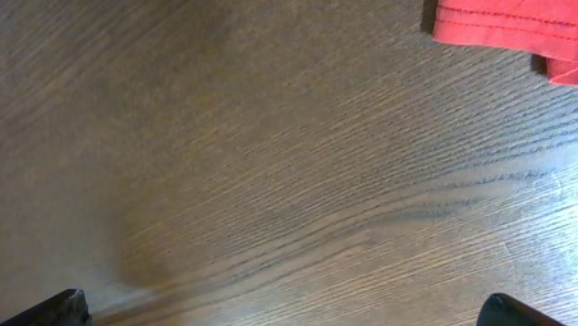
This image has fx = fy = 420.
pixel (123, 228) camera depth (inches): 11
pixel (507, 77) camera distance (inches): 8
pixel (111, 233) observed depth (inches): 11
pixel (265, 221) range from camera (inches): 10
distance between pixel (507, 77) and pixel (111, 233) (inches): 10
closest to lens, pixel (324, 306) or pixel (311, 85): pixel (311, 85)
